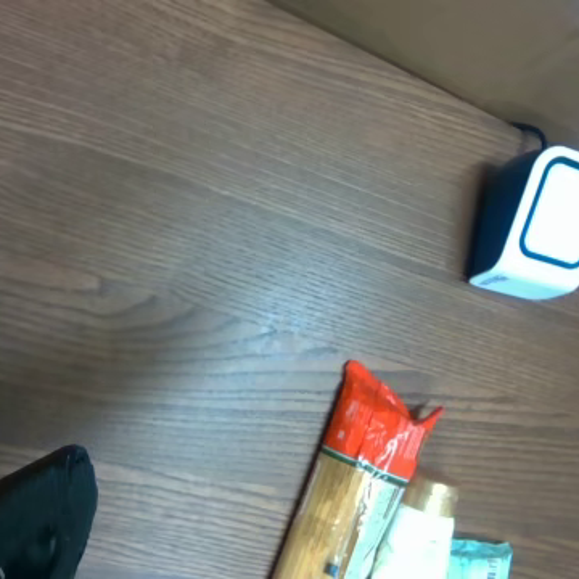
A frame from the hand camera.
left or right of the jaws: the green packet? right
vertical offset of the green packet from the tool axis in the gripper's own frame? 33.8 cm down
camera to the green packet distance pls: roughly 45.8 cm
